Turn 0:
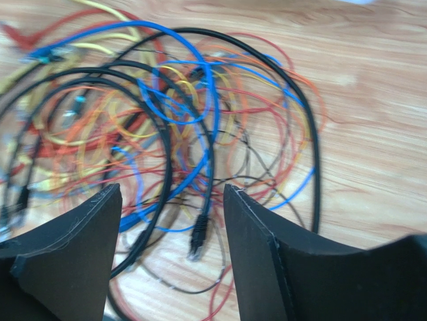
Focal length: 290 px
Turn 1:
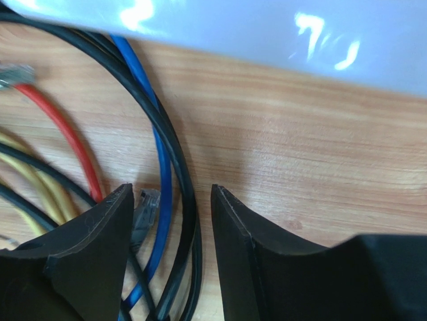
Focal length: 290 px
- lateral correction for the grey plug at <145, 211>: Left
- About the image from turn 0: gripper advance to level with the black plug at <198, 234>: 0.033 m
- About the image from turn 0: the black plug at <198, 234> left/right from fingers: 0.025 m to the right
